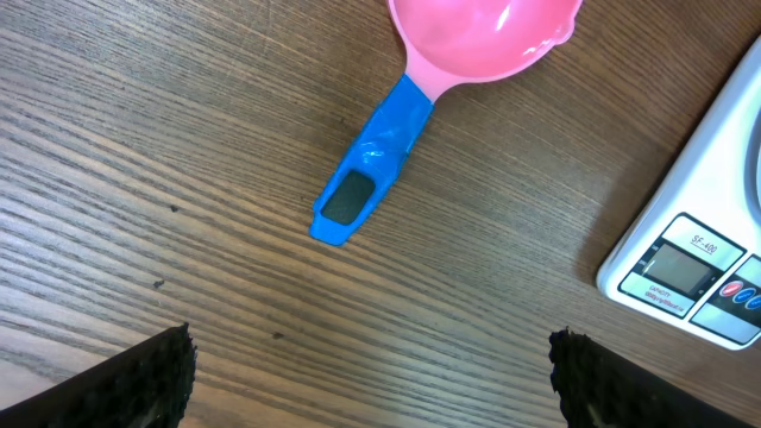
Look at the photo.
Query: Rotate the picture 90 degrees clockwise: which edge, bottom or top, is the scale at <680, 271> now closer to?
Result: bottom
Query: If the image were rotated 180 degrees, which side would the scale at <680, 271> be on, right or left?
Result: left
